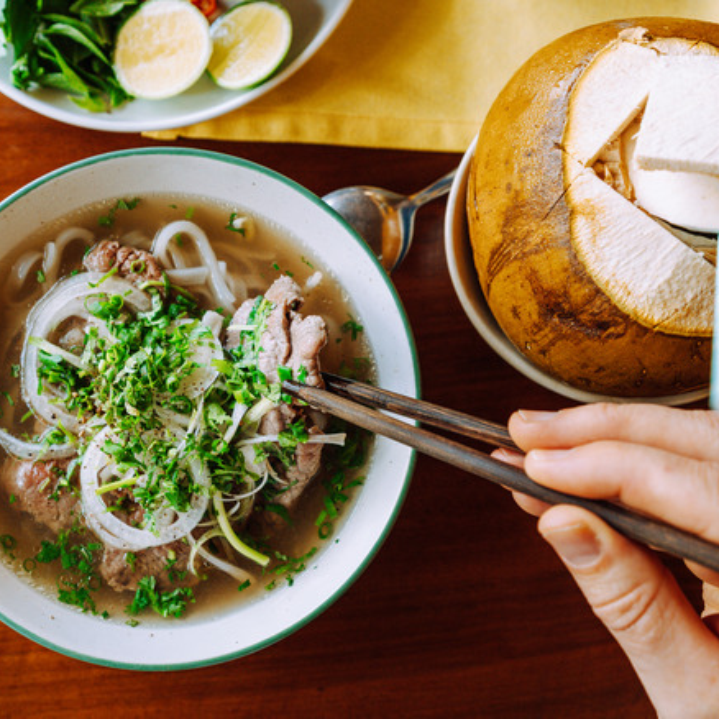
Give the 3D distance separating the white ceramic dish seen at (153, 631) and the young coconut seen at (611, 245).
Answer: Estimated: 21.8 centimetres.
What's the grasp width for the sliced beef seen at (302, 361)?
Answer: I'd put it at 3.7 centimetres.
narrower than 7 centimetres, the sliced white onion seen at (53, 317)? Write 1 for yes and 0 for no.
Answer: 1
